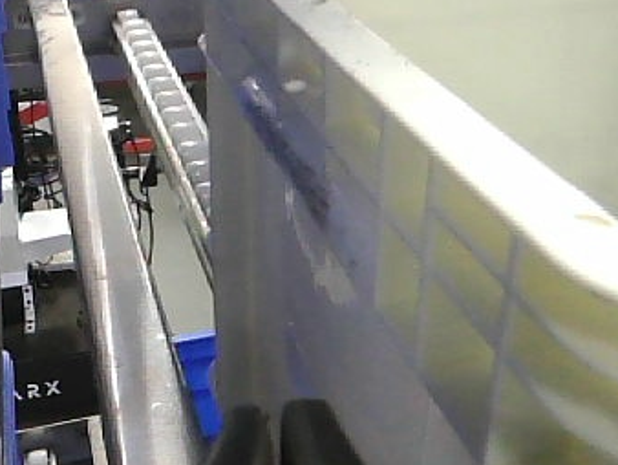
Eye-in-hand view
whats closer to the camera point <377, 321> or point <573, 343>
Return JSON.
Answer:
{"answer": "point <573, 343>"}
